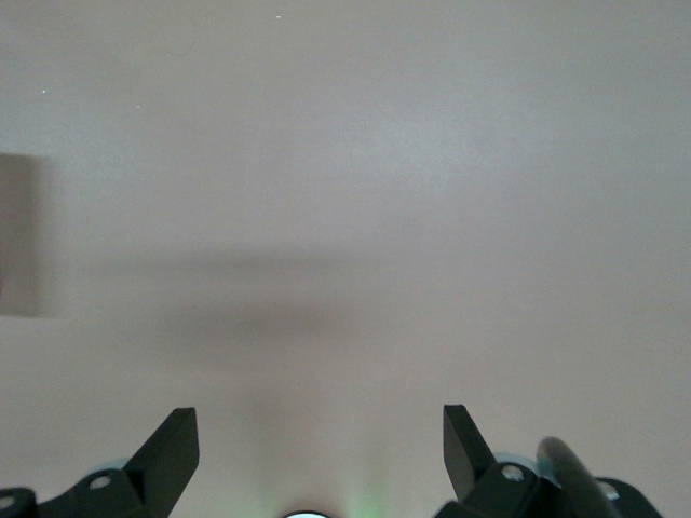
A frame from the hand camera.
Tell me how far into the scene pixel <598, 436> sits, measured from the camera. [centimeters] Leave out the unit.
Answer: 68.2
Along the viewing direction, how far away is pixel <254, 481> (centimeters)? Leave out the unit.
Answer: 70.3
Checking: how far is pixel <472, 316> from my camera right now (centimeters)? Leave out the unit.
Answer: 65.2
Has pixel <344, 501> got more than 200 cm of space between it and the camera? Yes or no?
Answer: No.
